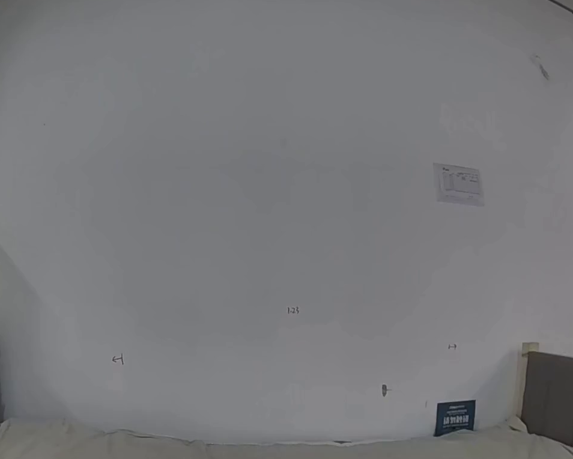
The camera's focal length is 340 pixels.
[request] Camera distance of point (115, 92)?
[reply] Around 1.33m.
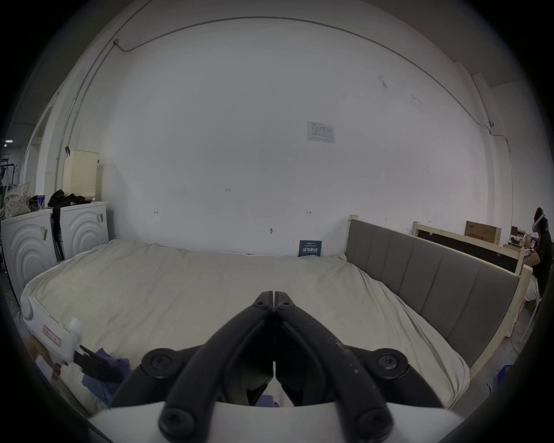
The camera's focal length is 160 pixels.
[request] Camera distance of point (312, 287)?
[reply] Around 0.72m.
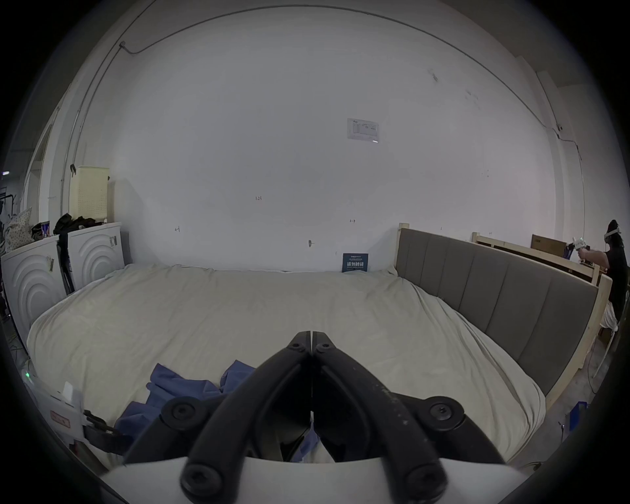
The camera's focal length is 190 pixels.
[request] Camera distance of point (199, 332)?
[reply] Around 0.48m.
